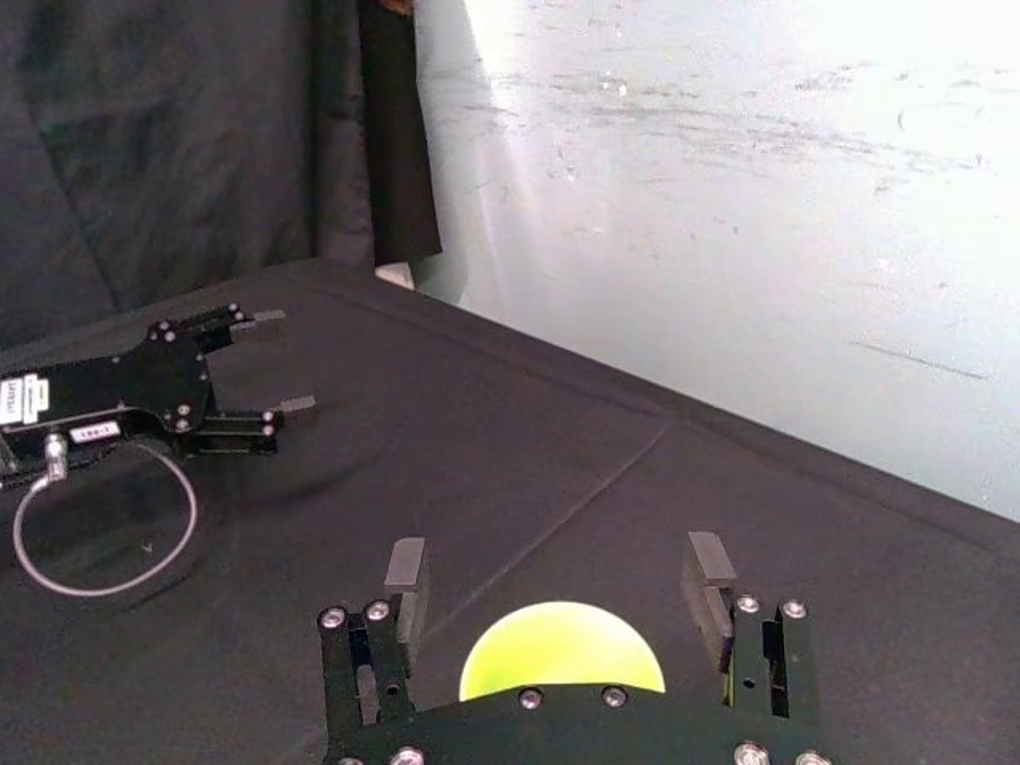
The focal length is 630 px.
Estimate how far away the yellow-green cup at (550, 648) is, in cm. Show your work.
Physical size ≈ 5.8 cm
Edges: (470, 652), (647, 645)
Size in pixels = √((647 - 470)² + (652 - 645)²) = 177 px
Depth = focal length × physical size / size in pixels = 630 × 5.8 / 177 = 20.6 cm
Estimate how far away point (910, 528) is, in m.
0.366
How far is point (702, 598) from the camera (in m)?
0.162
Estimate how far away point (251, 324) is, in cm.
39.0
